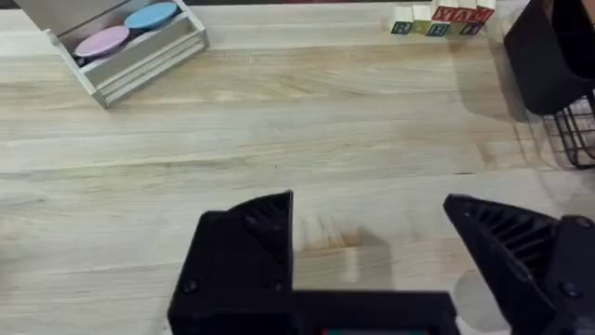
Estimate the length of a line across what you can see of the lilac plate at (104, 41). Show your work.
Physical span ≈ 7.7 cm
Opposite edges: (77, 55), (128, 30)
Span in the image = √((128 − 77)² + (55 − 30)²) = 57 px
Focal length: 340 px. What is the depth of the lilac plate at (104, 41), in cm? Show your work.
Depth = focal length × physical span ÷ span in the image = 340 × 7.7 ÷ 57 = 45.9 cm
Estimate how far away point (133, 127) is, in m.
0.489
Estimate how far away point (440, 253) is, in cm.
46.1
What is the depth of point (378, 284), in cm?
44.4
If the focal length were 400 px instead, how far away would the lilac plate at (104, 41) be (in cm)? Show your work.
Depth = focal length × physical span ÷ span in the image = 400 × 7.7 ÷ 57 = 54.0 cm
